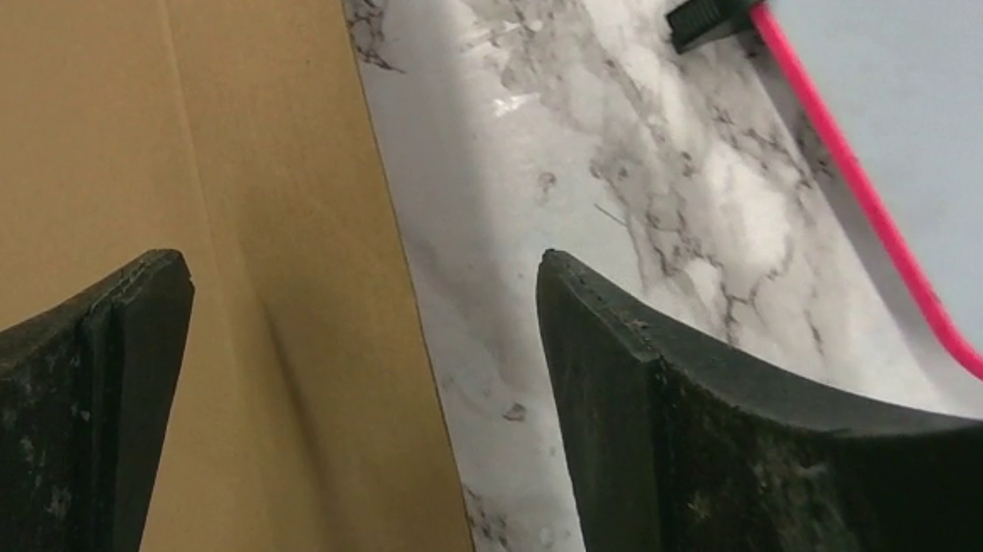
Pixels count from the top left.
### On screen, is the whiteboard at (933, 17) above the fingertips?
yes

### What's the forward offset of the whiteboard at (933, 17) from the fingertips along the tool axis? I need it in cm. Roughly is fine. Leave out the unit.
7

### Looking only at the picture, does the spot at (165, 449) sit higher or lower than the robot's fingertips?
lower

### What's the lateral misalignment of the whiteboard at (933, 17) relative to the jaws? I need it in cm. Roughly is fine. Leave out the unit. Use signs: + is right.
+14

